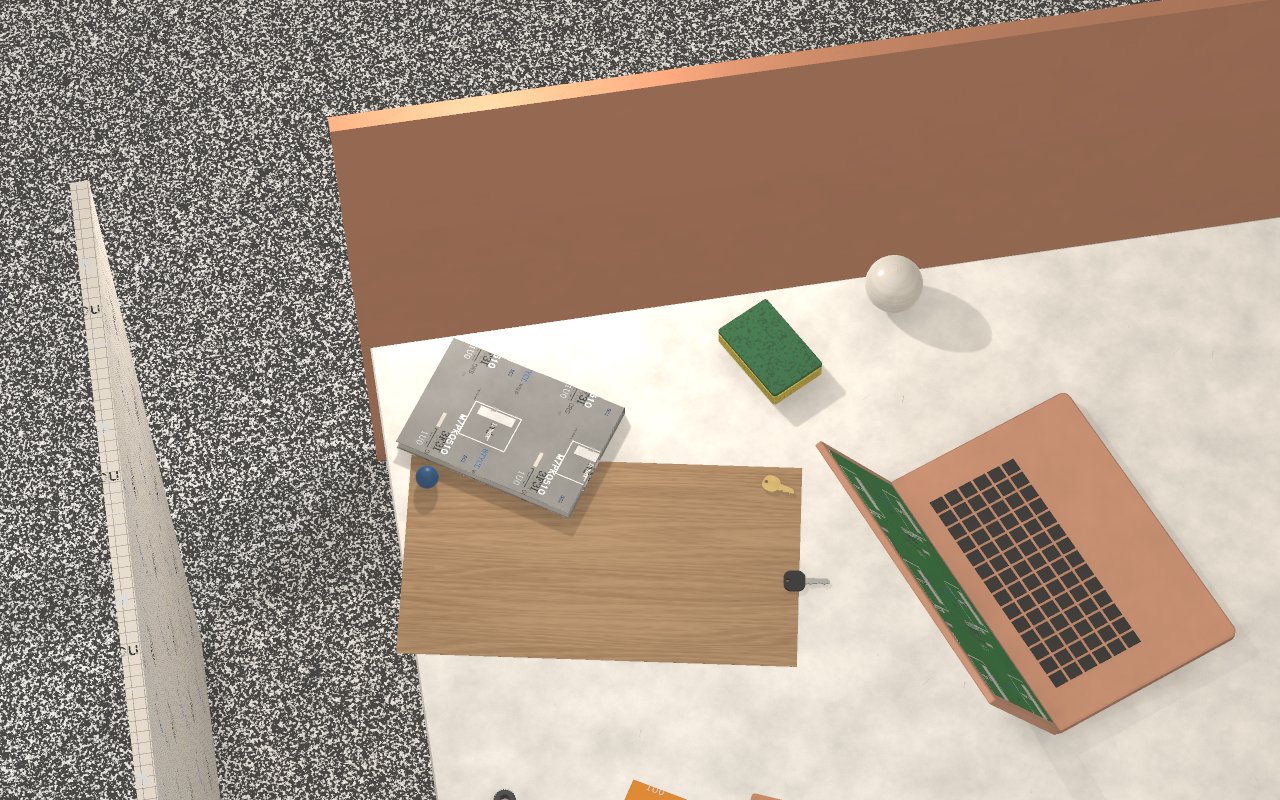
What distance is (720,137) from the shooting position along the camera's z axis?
495.1cm

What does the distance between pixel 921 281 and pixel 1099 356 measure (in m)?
0.222

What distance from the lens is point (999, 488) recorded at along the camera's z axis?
15.355ft

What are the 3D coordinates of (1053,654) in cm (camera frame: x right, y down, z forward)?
(45.5, 28.0, 458.4)

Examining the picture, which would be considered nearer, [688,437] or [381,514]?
[688,437]

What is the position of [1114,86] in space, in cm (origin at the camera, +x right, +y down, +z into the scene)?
(56.9, -37.6, 499.2)

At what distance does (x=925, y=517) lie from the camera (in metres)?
4.665

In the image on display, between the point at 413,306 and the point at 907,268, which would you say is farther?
the point at 413,306

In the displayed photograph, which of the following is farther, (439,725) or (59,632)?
(59,632)

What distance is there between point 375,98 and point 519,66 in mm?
207

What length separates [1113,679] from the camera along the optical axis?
4.568 meters

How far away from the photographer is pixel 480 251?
509.6 cm

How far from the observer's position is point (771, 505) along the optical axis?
15.379 ft

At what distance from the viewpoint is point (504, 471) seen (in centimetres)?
469.4

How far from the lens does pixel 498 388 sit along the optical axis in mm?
4744

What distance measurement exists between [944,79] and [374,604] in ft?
3.565

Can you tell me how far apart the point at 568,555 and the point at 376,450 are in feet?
2.927

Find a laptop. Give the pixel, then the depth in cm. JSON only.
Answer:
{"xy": [1041, 566], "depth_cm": 463.5}
